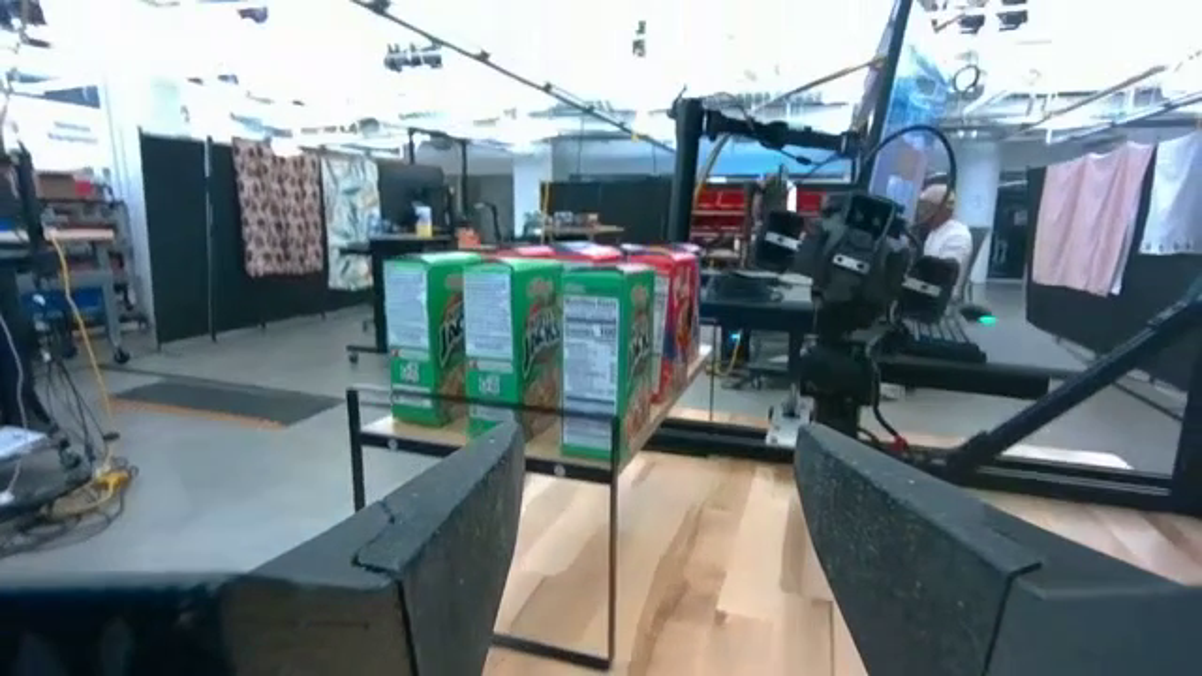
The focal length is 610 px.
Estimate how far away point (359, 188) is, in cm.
587.1
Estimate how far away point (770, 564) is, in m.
0.54
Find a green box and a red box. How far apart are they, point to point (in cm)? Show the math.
Green box: at (423, 275), depth ~ 42.4 cm
Red box: at (678, 273), depth ~ 50.4 cm
Gap across the image ~ 18.8 cm
Depth gap = 50.4 - 42.4 = 8.0 cm
Straight-line distance = sqrt(gap across the image**2 + depth gap**2) = sqrt(18.8**2 + 8.0**2) = 20.4 cm
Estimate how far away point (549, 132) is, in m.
5.19
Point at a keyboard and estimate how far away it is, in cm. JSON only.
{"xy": [941, 340], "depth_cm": 108.5}
